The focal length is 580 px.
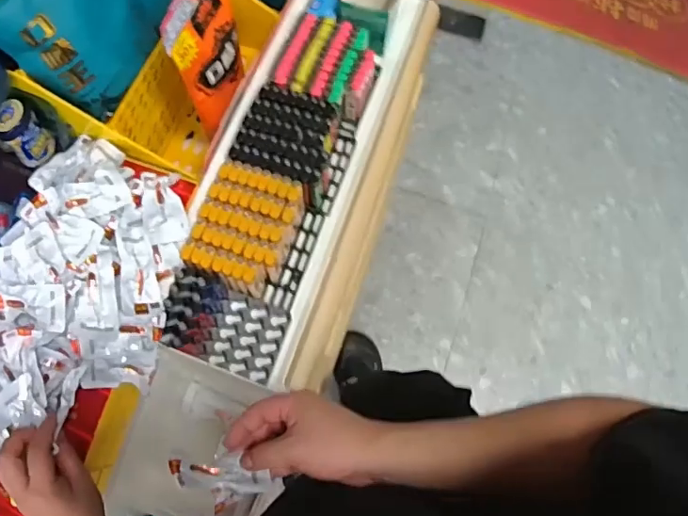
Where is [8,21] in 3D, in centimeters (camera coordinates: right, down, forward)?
(-32.5, -22.2, 45.3)

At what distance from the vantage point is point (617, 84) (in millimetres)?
1690

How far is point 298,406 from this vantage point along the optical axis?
0.464 m

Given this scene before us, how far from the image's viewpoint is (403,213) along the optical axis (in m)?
1.563

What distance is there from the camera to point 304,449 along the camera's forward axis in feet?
1.480

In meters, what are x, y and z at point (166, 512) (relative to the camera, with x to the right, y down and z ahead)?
(-0.226, 0.329, 0.666)

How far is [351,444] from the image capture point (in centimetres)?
43.8

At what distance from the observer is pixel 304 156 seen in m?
0.606

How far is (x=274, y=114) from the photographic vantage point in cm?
62.0

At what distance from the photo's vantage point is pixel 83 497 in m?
0.457

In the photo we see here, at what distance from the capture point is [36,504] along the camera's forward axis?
422mm

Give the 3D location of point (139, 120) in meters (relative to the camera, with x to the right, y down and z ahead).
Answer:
(-0.236, -0.156, 0.623)
